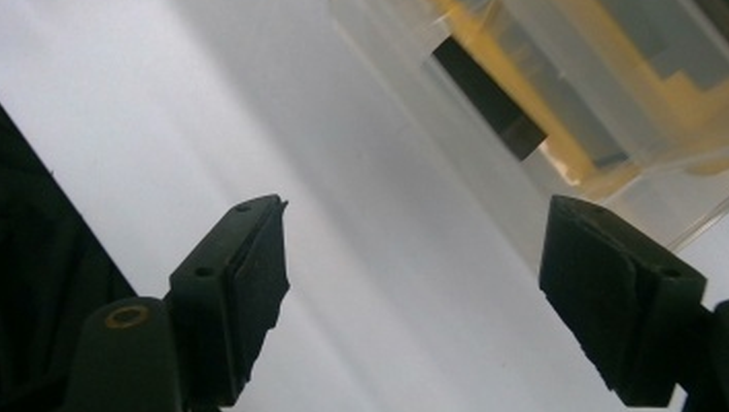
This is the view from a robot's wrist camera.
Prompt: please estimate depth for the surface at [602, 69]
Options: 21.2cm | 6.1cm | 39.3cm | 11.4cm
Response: 21.2cm

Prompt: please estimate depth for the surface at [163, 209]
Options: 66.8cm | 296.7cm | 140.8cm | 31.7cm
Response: 31.7cm

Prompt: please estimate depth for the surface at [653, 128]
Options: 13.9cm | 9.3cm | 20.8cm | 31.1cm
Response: 20.8cm

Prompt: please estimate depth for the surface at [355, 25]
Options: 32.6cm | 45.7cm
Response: 32.6cm

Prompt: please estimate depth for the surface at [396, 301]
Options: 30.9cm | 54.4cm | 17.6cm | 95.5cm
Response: 30.9cm

